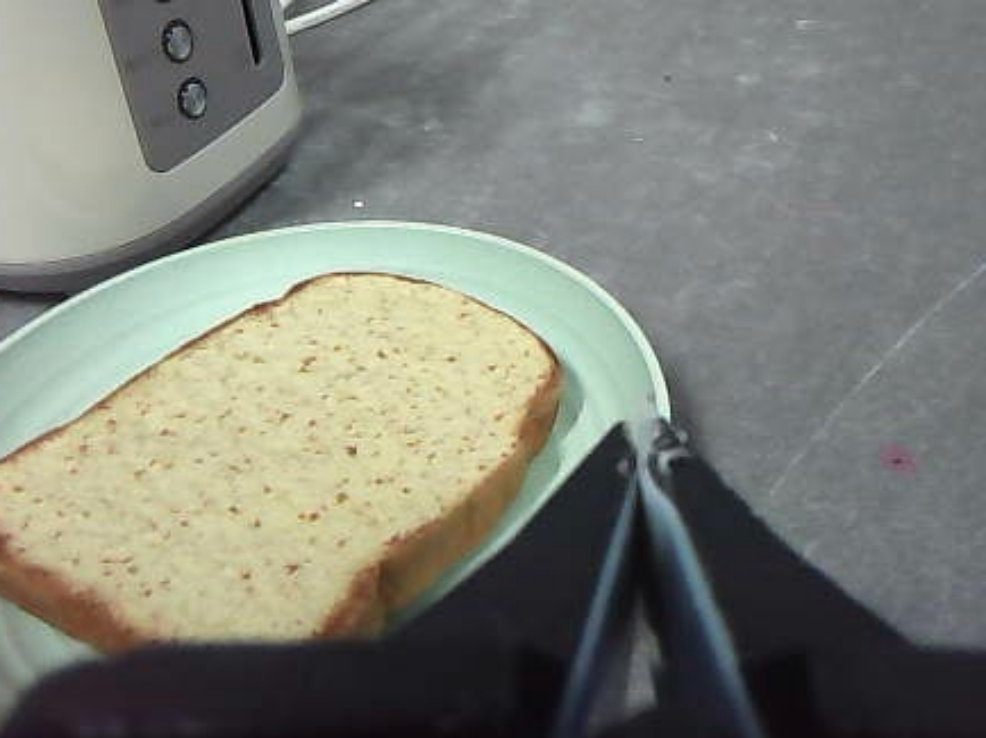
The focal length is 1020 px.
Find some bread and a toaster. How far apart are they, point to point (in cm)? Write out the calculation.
Bread: pixel (285, 480), depth ~ 26.0 cm
Toaster: pixel (103, 101), depth ~ 31.9 cm
Difference in the image plane ~ 13.0 cm
Depth difference = 31.9 - 26.0 = 5.9 cm
Total distance = sqrt(difference in the image plane**2 + depth difference**2) = sqrt(13.0**2 + 5.9**2) = 14.3 cm
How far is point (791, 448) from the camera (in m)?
0.300
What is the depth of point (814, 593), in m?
0.087
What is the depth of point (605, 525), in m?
0.099
